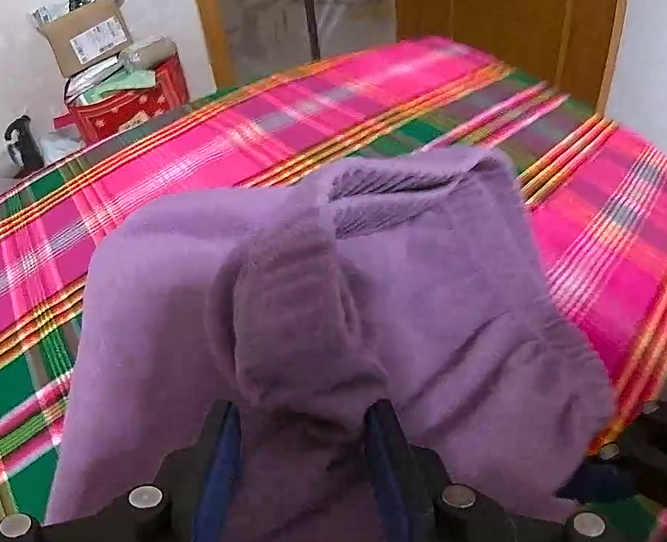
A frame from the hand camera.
Say the depth of the plaid bedspread located at (634, 237).
=> roughly 10.4 in
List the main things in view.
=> purple garment, plaid cloth, gripper jaws, red container, cardboard box
depth check: the point located at (135, 100) vs the purple fleece garment located at (402, 295), which is farther
=> the point located at (135, 100)
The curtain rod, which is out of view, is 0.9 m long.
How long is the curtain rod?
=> 0.9 m
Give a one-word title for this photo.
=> Folding
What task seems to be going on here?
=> A gripper seems to be handling or folding a purple garment on a plaid-covered surface.
